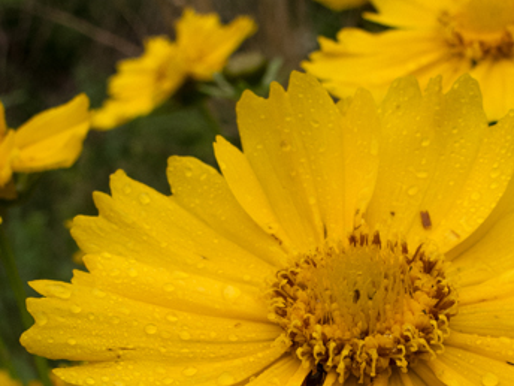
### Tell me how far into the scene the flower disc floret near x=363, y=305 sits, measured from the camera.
112 mm.

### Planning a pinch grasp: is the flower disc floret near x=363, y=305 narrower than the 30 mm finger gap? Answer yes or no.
Yes.

